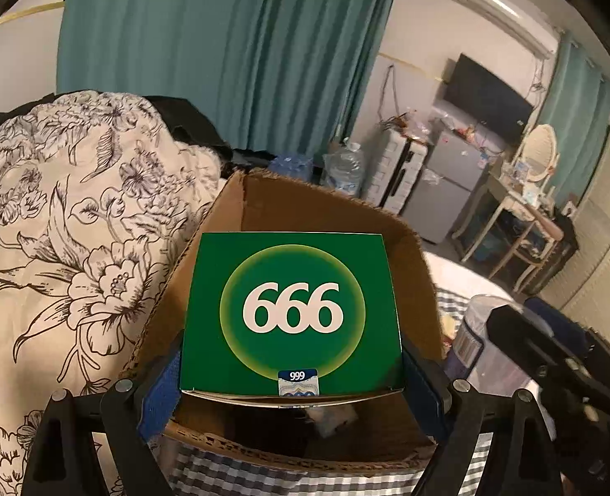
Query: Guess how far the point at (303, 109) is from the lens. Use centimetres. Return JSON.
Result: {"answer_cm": 179.7}
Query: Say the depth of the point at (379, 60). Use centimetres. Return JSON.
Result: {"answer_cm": 139.6}
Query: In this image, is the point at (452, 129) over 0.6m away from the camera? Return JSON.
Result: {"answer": true}
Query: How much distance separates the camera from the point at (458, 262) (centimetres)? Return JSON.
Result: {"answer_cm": 167.5}
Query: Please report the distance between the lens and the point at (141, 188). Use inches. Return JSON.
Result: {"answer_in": 10.8}
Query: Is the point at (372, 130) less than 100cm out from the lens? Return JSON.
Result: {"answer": false}
